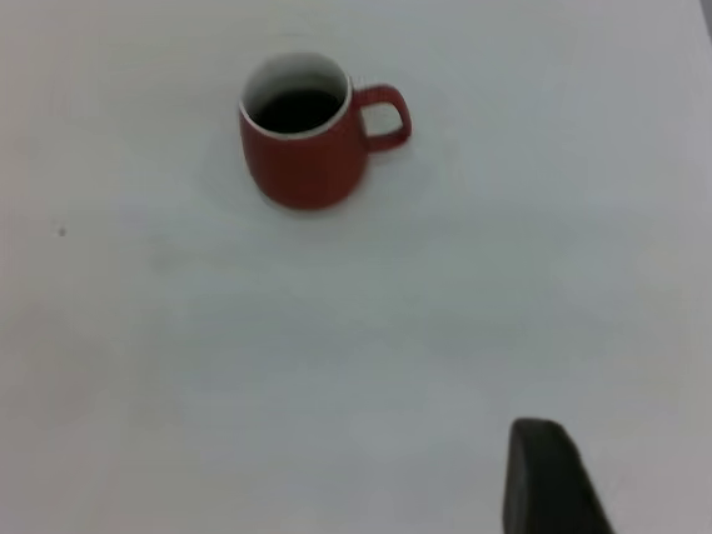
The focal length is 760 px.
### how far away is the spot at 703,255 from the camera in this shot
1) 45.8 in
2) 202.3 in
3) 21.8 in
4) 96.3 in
3

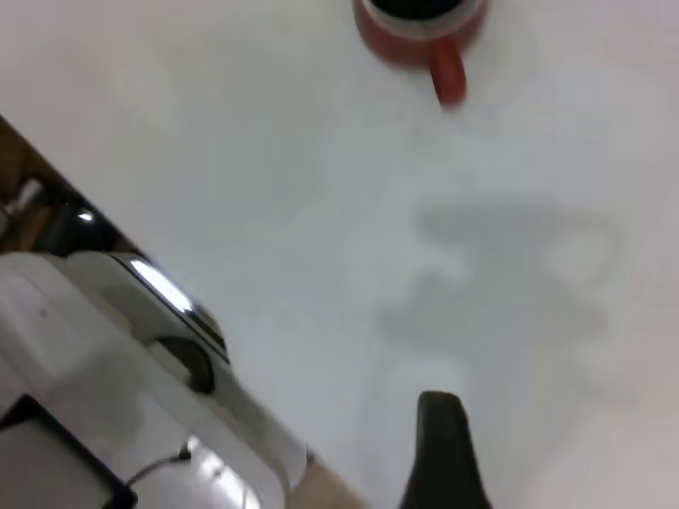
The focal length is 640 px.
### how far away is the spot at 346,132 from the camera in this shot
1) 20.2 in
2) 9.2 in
1

